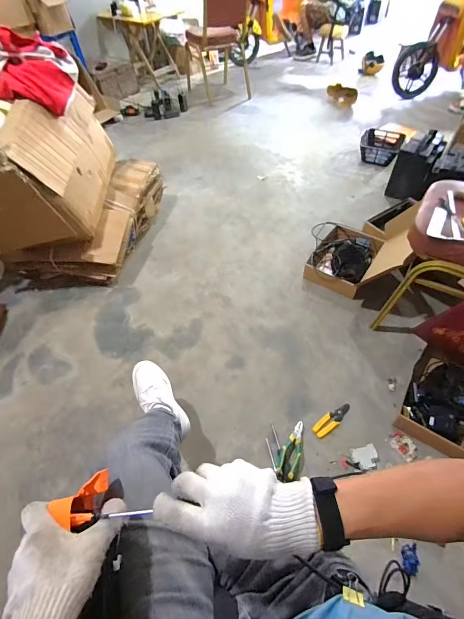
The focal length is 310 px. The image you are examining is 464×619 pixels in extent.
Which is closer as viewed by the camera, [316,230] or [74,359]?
[74,359]

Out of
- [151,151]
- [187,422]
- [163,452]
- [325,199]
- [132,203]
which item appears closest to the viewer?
[163,452]

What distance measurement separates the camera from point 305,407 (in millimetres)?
1125

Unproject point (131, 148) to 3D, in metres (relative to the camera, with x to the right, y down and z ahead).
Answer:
(-0.737, -1.176, 2.433)

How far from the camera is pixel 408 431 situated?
1.00m

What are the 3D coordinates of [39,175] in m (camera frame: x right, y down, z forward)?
(-0.686, -0.474, 1.191)

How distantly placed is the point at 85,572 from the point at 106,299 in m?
1.29

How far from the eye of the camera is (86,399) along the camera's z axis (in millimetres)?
1179

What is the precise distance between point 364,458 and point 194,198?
67.21 inches

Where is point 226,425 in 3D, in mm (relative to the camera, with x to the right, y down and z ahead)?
(-17, 410, 1081)

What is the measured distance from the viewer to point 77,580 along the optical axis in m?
0.30

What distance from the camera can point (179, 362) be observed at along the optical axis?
1.25 meters

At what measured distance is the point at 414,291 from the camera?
4.714 ft

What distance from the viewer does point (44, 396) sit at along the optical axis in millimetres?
1179

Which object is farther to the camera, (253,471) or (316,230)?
(316,230)

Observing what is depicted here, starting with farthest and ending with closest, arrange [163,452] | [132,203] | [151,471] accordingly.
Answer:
[132,203] → [163,452] → [151,471]

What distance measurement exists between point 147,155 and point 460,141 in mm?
2064

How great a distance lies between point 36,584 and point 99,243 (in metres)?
1.37

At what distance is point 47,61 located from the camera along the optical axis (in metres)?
1.29

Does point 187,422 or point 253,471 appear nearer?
point 253,471

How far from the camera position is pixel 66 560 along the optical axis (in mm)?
307

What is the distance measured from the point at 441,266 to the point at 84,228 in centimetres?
138.9

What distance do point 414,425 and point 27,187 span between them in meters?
1.56
